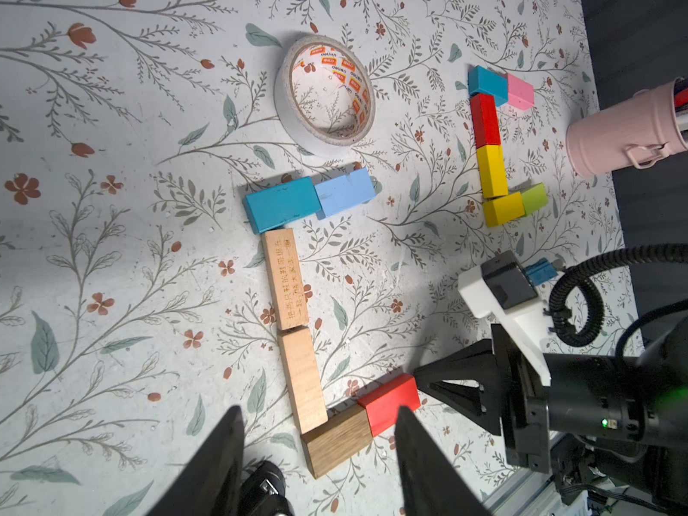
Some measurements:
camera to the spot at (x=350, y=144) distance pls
25.6 cm
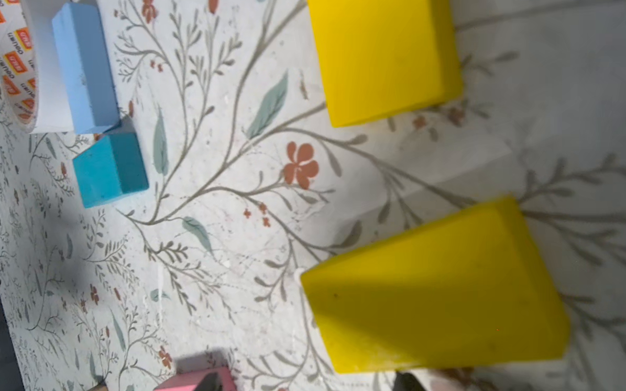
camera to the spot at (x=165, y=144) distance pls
17.2 cm
